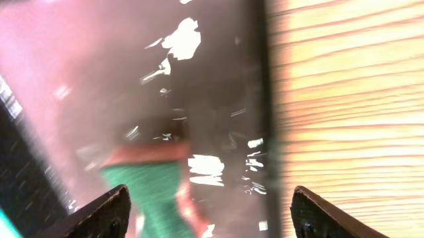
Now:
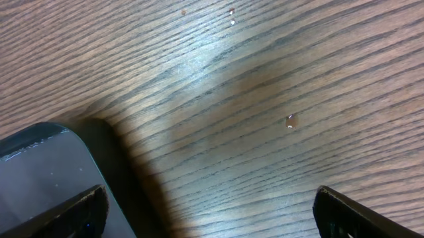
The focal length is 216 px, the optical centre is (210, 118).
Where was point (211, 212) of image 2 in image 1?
[316, 128]
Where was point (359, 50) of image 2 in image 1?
out of view
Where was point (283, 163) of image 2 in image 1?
out of view
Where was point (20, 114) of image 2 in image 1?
out of view
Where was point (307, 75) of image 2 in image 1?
out of view
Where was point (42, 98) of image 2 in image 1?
out of view
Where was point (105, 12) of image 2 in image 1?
out of view
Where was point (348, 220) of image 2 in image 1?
on the gripper
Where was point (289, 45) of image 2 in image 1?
out of view
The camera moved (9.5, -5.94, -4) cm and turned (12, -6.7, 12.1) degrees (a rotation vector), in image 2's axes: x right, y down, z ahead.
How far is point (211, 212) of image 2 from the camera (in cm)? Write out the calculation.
Same point in image 1: (316, 128)
Lens distortion: small
Corrected for the turn = (316, 128) rotated by (-12, 6.7, -12.1) degrees = (357, 149)
Shift in x = 357 - 211 = 146 px
Pixels from centre = 357 - 210 = 147 px
Depth = (focal length * move right - pixels from centre * move ahead) / shift = (216 * 9.5 - 147 * (-4)) / 146 = (2052 - (-588)) / 146 = 2640 / 146 = 18.1 cm
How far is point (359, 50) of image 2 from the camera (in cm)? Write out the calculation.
Same point in image 1: out of view, so can't triangulate
Estimated depth ~ 14.1 cm
